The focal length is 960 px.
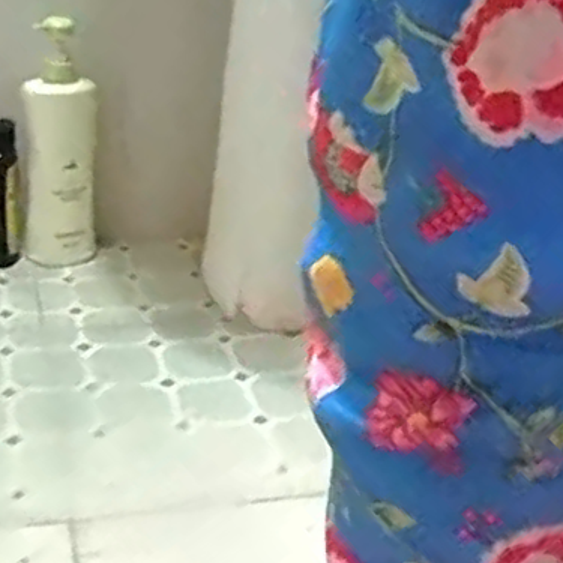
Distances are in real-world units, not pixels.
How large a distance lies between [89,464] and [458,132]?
632 mm

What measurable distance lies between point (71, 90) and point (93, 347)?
27.7 centimetres

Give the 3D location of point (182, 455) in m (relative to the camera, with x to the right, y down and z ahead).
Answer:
(-0.084, 0.148, 0.804)

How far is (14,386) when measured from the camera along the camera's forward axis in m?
0.85

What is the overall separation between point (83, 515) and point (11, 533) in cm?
5.6

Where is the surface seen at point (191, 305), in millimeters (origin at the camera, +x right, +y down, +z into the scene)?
(-99, 27, 1042)

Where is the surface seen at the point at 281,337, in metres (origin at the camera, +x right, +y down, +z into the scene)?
(0.000, 0.057, 0.978)

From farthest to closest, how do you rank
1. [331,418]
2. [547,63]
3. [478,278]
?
[331,418], [478,278], [547,63]

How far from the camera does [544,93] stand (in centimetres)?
19.0

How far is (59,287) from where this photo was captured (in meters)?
1.03

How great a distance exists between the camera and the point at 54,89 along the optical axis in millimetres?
993

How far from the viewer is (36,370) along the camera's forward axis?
0.88 m

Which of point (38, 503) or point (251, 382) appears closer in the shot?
point (38, 503)

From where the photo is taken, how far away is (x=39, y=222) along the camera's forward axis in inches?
40.58

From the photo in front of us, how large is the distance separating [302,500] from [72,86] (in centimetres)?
50.3

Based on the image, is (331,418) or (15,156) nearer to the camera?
(331,418)

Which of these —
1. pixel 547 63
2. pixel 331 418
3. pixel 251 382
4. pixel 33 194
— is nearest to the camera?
pixel 547 63

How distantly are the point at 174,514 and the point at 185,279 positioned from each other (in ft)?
1.55

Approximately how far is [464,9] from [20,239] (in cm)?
89.0

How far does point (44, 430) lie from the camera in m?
0.81

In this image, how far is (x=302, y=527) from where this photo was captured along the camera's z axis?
745 millimetres

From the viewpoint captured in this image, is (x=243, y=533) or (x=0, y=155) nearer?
(x=243, y=533)

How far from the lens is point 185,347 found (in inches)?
37.68
